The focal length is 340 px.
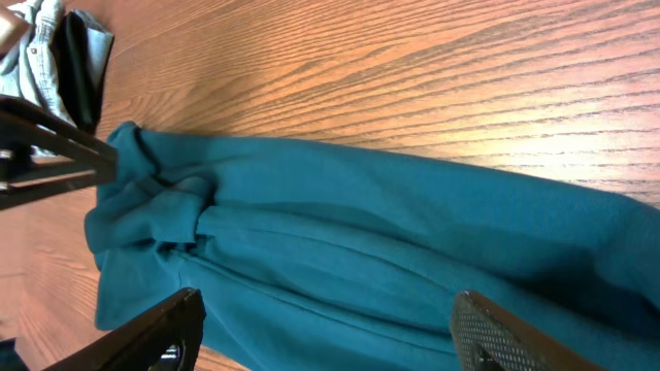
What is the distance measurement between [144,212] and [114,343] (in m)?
0.326

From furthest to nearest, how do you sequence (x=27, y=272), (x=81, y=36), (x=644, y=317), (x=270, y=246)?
(x=27, y=272)
(x=81, y=36)
(x=270, y=246)
(x=644, y=317)

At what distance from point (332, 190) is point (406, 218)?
66mm

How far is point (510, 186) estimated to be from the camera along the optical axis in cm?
19.9

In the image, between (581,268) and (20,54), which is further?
(20,54)

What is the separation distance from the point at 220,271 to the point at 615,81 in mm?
331

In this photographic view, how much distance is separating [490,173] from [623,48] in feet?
0.306

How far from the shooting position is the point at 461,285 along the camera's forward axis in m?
0.202

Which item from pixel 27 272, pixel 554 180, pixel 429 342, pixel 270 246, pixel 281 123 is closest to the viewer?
pixel 554 180

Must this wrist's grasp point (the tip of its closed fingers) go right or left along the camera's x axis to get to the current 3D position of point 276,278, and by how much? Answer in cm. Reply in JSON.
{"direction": "left", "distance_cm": 4.5}

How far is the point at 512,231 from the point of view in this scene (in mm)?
196

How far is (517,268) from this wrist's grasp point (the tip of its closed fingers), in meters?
0.148

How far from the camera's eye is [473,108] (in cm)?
22.2

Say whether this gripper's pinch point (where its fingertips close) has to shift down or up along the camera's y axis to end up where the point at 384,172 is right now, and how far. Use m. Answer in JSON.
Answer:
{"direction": "up", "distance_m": 0.043}

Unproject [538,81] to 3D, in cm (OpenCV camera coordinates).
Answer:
(12.9, -6.2, 20.2)

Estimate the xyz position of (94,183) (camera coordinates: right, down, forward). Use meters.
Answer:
(-0.177, 0.000, 0.252)

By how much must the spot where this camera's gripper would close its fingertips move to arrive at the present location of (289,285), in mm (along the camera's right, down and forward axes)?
(-33, 55, 201)

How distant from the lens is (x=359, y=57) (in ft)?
0.915

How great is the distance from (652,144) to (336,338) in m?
0.229

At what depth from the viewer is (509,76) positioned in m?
0.211

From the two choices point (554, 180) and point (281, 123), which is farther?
point (281, 123)

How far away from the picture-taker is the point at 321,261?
26.9cm

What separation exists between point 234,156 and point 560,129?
0.908 ft

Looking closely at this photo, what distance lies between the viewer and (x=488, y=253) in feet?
0.661

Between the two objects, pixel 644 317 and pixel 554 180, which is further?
pixel 554 180

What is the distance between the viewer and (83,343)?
562 mm

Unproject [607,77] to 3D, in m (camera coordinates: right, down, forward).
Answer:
(0.155, -0.059, 0.182)
